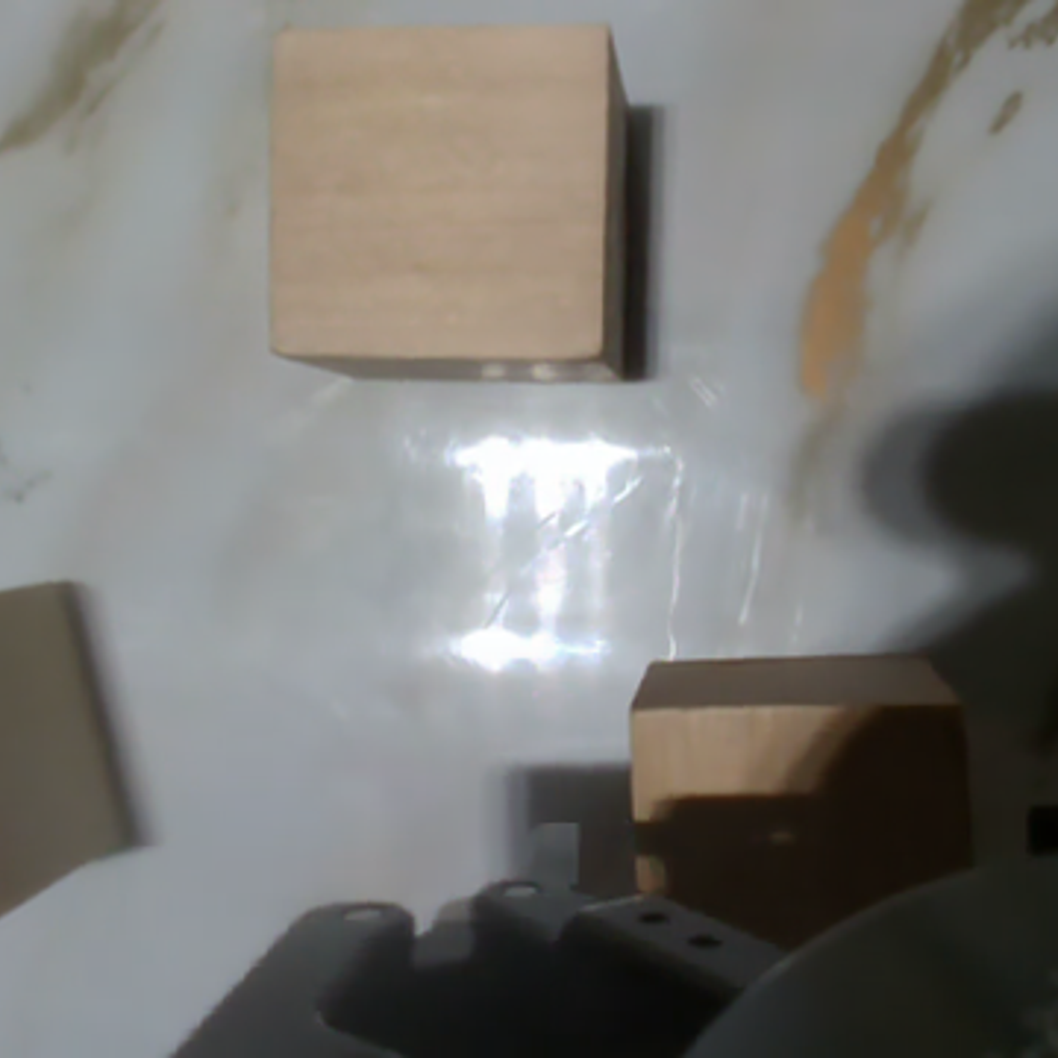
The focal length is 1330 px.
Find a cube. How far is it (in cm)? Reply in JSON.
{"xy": [800, 750], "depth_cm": 19.1}
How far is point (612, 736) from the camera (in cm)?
24.3
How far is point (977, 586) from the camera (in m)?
0.24
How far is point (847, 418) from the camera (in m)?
0.24
